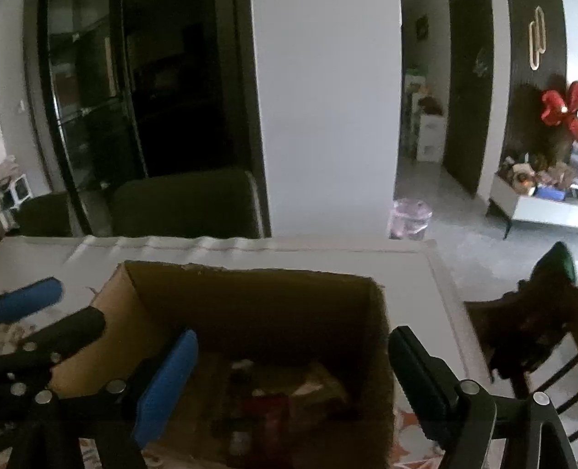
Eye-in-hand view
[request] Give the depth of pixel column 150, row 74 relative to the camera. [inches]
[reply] 46 inches.
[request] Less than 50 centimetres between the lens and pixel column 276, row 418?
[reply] Yes.
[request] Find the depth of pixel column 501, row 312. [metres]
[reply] 0.37 metres.
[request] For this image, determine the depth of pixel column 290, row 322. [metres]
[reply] 0.24 metres.
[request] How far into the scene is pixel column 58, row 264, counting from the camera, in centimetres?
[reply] 51 centimetres.
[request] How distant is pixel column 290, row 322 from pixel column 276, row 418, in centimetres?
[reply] 10 centimetres.
